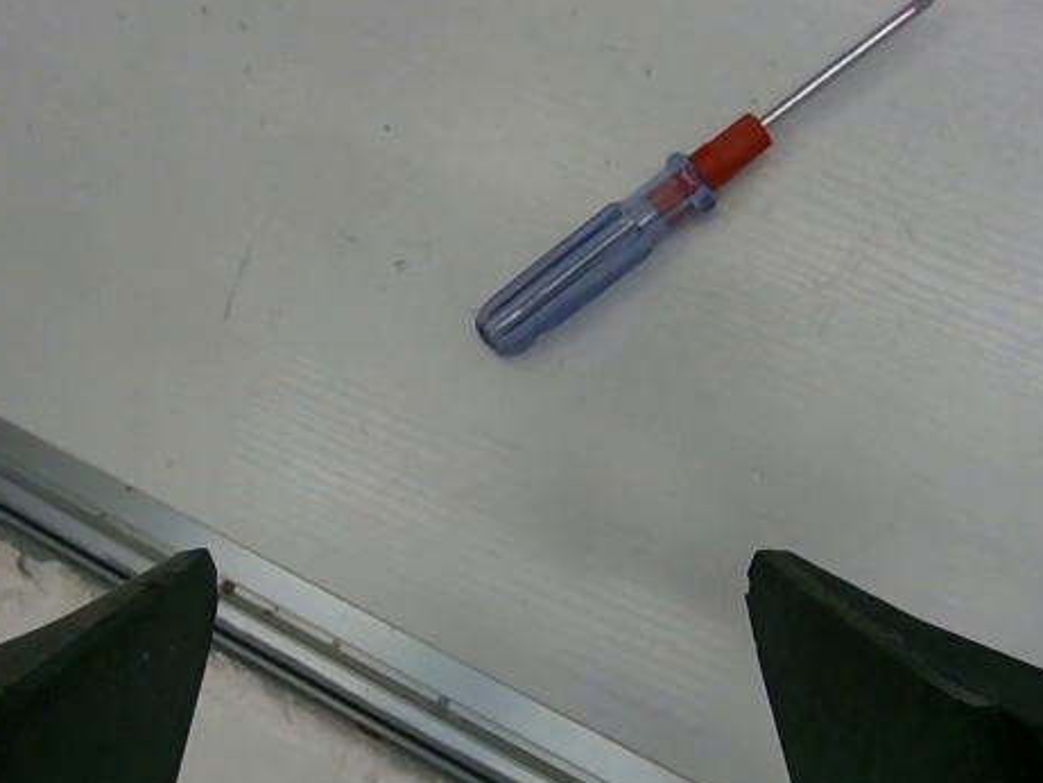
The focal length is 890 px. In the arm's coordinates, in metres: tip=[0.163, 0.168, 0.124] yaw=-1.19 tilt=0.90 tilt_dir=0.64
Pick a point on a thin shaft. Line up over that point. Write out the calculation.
Thin shaft: pixel (921, 3)
Spot straight below the gripper: (616, 518)
Gap right in the picture ≈ 0.090 m
Gap up in the picture ≈ 0.146 m
Picture right, in the arm's axes = (cos(yaw), sin(yaw)) = (cos(-1.19), sin(-1.19)) = (0.372, -0.928)
Picture up, in the arm's axes = (-sin(yaw), cos(yaw)) = (0.928, 0.372)
Move = gap right · picture right + gap up · picture up = 0.090 · (0.372, -0.928) + 0.146 · (0.928, 0.372) = (0.169, -0.029) m
Target = tip + move = (0.163, 0.168) + (0.169, -0.029) = (0.332, 0.139) m
Length of the move = √(0.169² + (-0.029)²) = 0.171 m
Already lined up (within 0.02 m)? 0.171 ≥ 0.02, so no
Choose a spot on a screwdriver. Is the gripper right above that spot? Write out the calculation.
Screwdriver: pixel (625, 229)
Spot straight below the gripper: (616, 518)
Gap right in the picture ≈ 0.007 m
Gap up in the picture ≈ 0.087 m
Picture right, in the arm's axes = (cos(yaw), sin(yaw)) = (cos(-1.19), sin(-1.19)) = (0.372, -0.928)
Picture up, in the arm's axes = (-sin(yaw), cos(yaw)) = (0.928, 0.372)
Move = gap right · picture right + gap up · picture up = 0.007 · (0.372, -0.928) + 0.087 · (0.928, 0.372) = (0.083, 0.026) m
Target = tip + move = (0.163, 0.168) + (0.083, 0.026) = (0.246, 0.194) m
Length of the move = √(0.083² + 0.026²) = 0.087 m
Lined up (within 0.02 m)? 0.087 ≥ 0.02, so no
